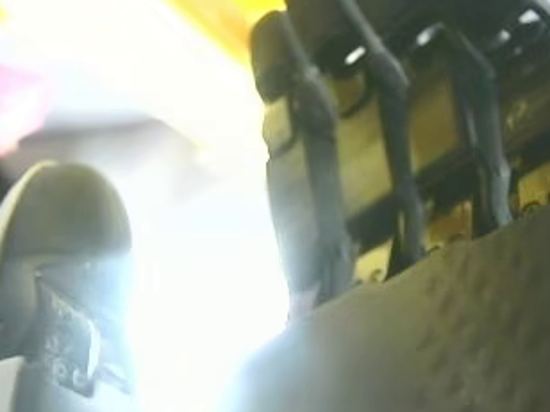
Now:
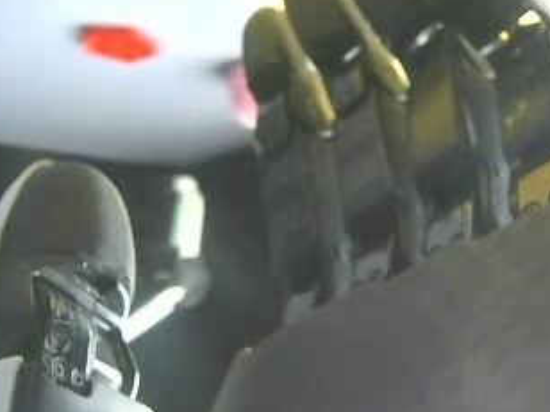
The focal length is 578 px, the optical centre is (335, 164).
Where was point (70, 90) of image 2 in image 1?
out of view
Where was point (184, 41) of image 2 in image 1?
out of view
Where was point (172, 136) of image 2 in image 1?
out of view
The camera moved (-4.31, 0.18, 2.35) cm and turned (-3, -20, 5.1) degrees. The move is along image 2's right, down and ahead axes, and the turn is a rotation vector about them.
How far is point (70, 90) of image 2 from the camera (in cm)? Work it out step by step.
In image 1: out of view, so can't triangulate
Depth by eye ≈ 48.7 cm
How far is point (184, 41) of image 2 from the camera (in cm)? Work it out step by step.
In image 1: out of view, so can't triangulate
Depth by eye ≈ 40.3 cm
